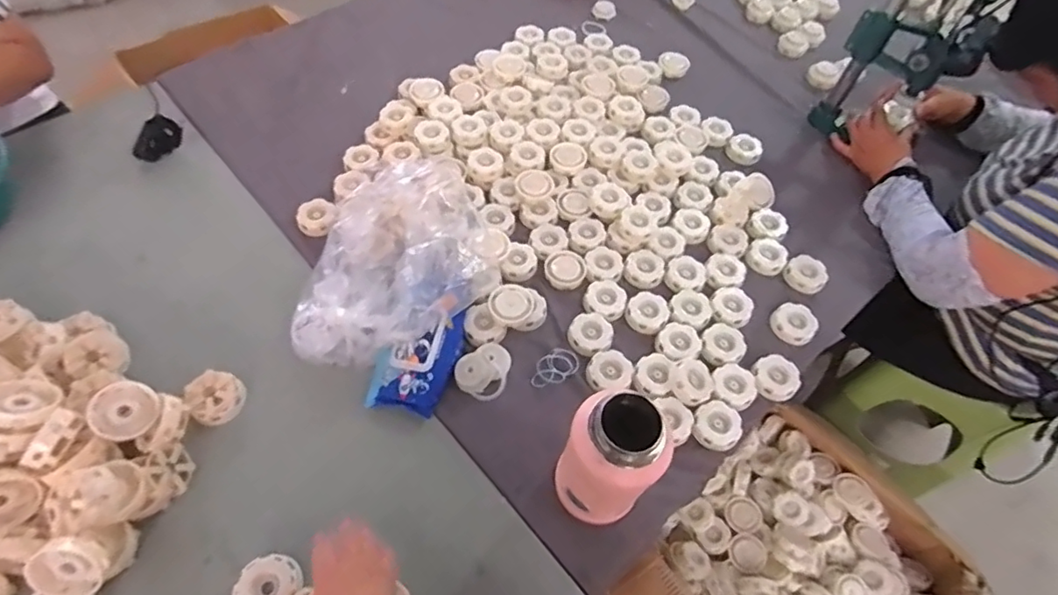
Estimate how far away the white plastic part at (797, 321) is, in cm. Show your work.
Edge pixels: (769, 324), (819, 324)
Actual size ≈ 7.5 cm
Apparent size = 819 - 769 = 50 px
Focal length ≈ 550 px
Depth = focal length × actual size / apparent size = 550 × 7.5 / 50 = 82.5 cm
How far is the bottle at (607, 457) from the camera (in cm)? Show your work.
Edge pixels: (611, 388), (611, 523)
Actual size ≈ 14.2 cm
Apparent size = 523 - 388 = 135 px
Depth = focal length × actual size / apparent size = 550 × 14.2 / 135 = 57.9 cm
